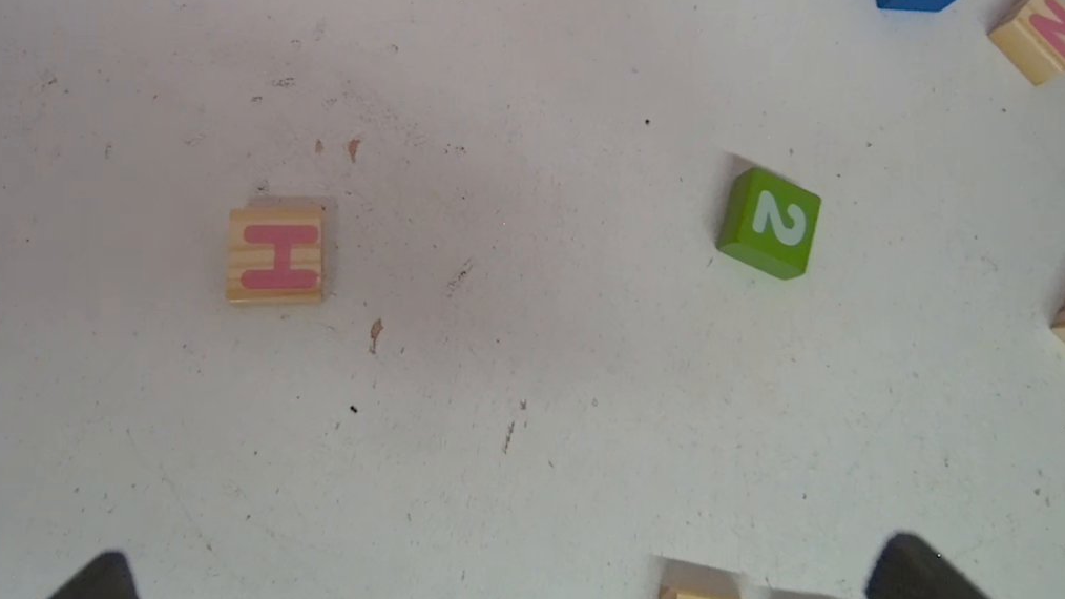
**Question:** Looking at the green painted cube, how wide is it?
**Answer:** Maybe 3 centimetres.

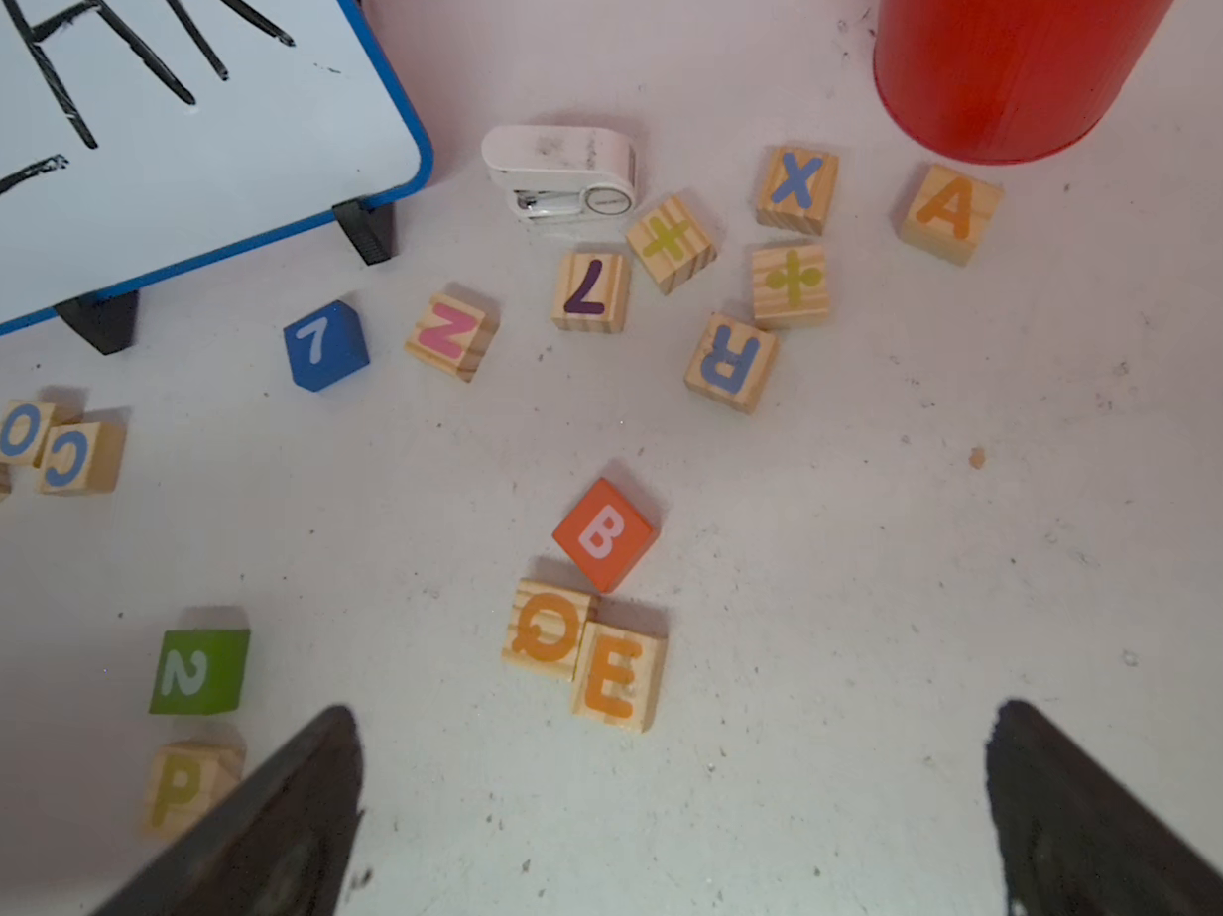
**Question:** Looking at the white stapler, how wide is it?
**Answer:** Maybe 4 centimetres.

